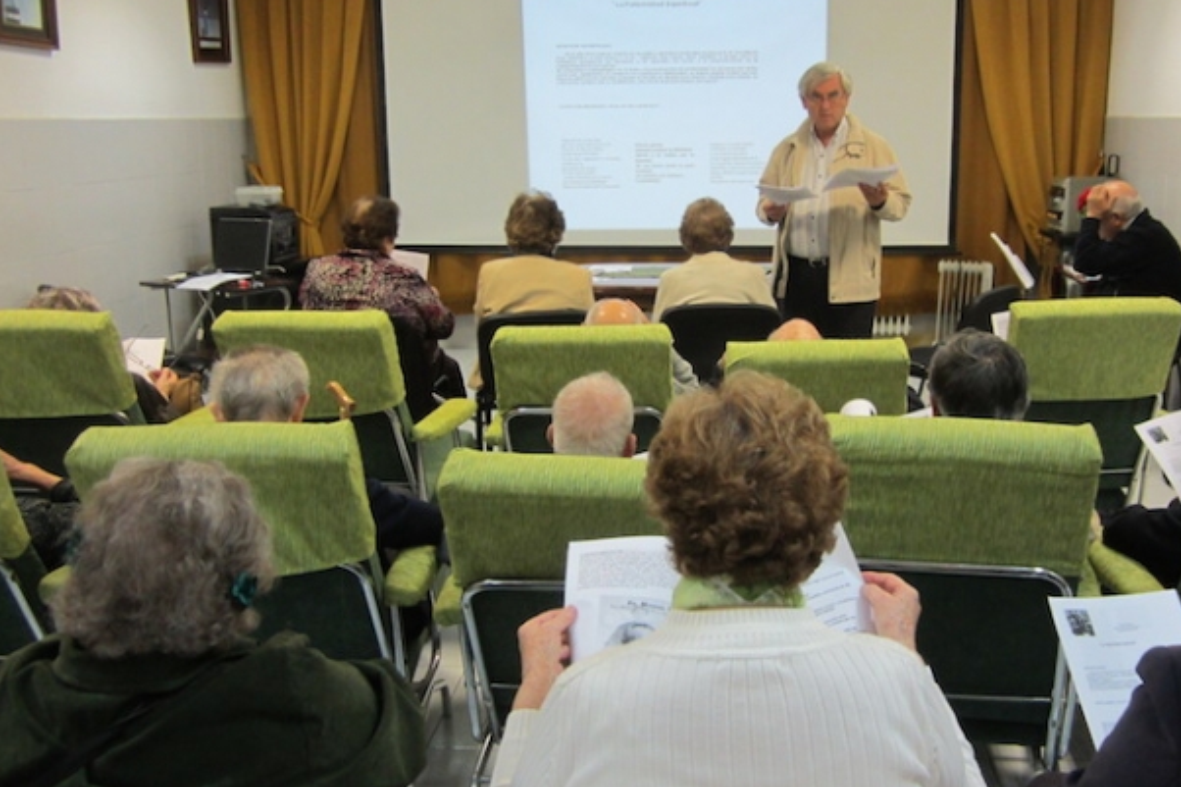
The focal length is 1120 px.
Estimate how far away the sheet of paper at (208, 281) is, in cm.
557.6
